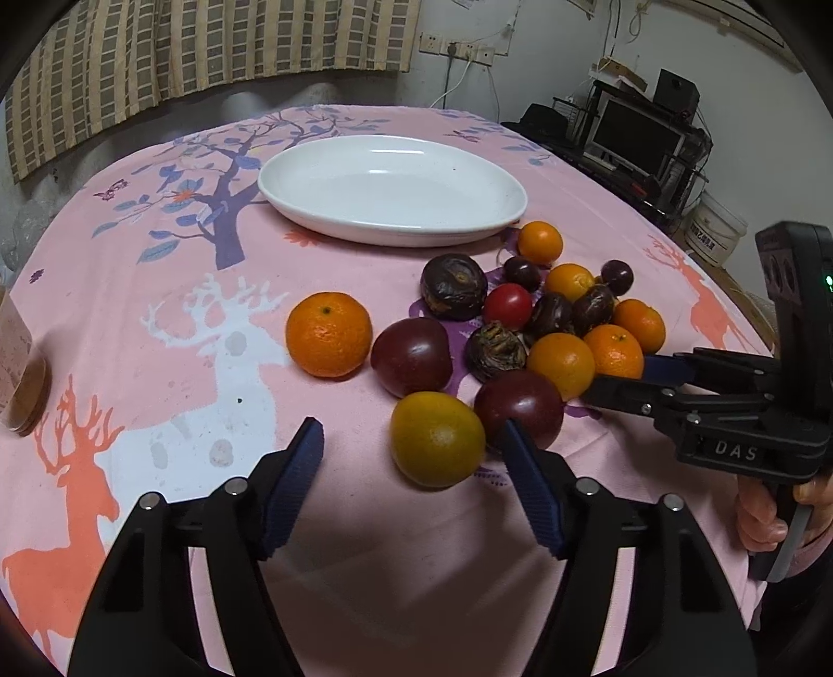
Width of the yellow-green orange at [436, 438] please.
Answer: 38 mm wide.
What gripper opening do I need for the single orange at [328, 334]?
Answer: 43 mm
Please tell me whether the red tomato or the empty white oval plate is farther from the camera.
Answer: I'd go with the empty white oval plate.
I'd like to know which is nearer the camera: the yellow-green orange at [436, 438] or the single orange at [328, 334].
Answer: Closer: the yellow-green orange
